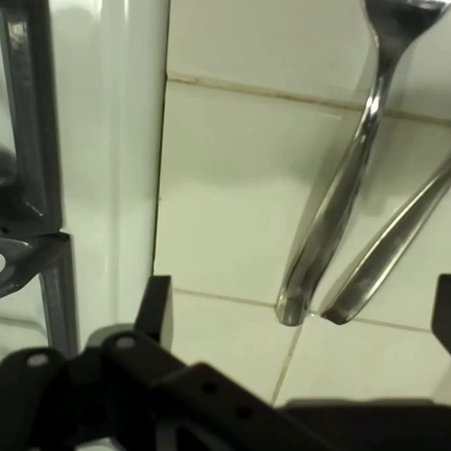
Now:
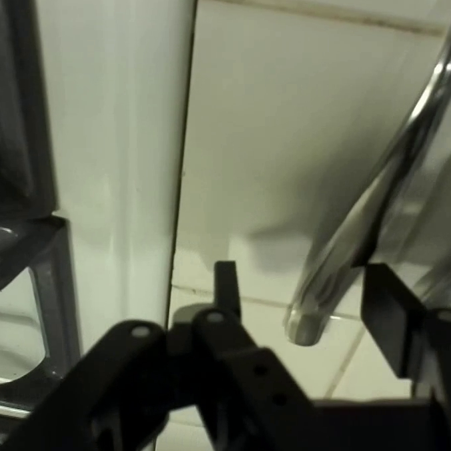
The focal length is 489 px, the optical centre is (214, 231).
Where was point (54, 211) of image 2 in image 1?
[61, 228]
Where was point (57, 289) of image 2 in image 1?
[61, 291]
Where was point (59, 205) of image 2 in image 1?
[64, 224]
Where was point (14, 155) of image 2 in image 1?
[33, 186]
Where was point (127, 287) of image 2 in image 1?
[117, 290]
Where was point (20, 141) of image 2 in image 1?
[39, 175]
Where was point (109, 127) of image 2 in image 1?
[104, 165]
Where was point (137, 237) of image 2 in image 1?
[125, 248]
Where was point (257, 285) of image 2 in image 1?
[218, 284]
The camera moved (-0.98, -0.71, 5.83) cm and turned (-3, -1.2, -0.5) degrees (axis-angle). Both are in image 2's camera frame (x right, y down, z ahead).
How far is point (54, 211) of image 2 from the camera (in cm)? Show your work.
Same point in image 1: (61, 228)
Lens distortion: small
With the camera's turn undone = (61, 228) rotated by (3, 1.2, 0.5) degrees = (72, 201)
Shift in x = 72 − 54 = 18 px
Pixels from centre = 72 − 214 = -142 px
Depth = (focal length × move right − pixels from centre × move ahead) ÷ shift = (489 × (-0.98) − (-142) × 5.83) ÷ 18 = (-479.22 − (-827.86)) ÷ 18 = 348.64 ÷ 18 = 19.4 cm
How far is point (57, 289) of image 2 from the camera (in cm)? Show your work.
Same point in image 1: (61, 291)
Lens distortion: small
With the camera's turn undone = (61, 291) rotated by (3, 1.2, 0.5) degrees = (72, 264)
Shift in y = 264 − 289 = -25 px
Pixels from centre = 264 − 231 = 33 px
Depth = (focal length × move down − pixels from centre × move ahead) ÷ shift = (489 × (-0.71) − 33 × 5.83) ÷ (-25) = (-347.19 − 192.39) ÷ (-25) = -539.58 ÷ (-25) = 21.6 cm
